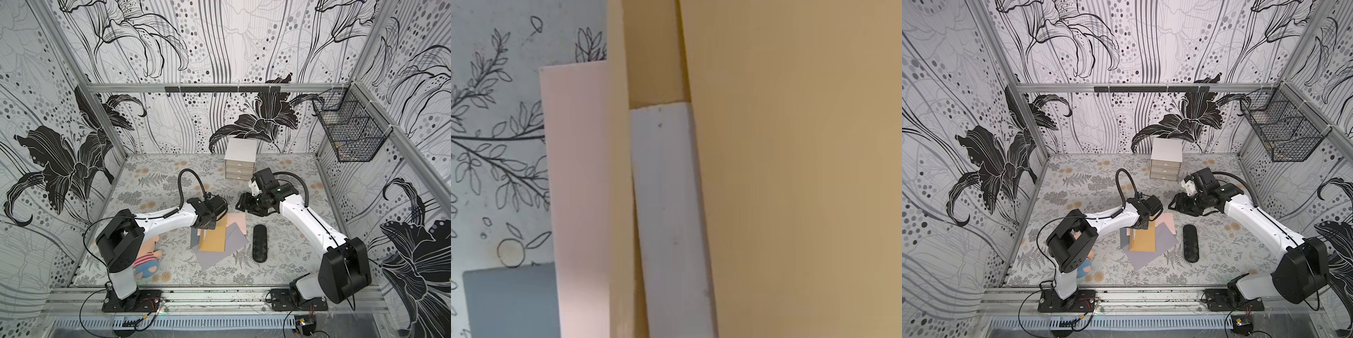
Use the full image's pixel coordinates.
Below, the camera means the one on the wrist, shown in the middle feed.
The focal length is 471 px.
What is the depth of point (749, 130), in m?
0.121
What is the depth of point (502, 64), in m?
0.144
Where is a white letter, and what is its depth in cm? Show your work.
Position in the image: (672, 228)
Opposite edges: (645, 294), (711, 287)
Span in the image = √((711 - 645)² + (294 - 287)²) = 66 px
Physical span ≈ 1.8 cm
Distance = focal length × physical span / span in the image = 471 × 1.8 / 66 = 12.8 cm
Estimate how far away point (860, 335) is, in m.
0.119
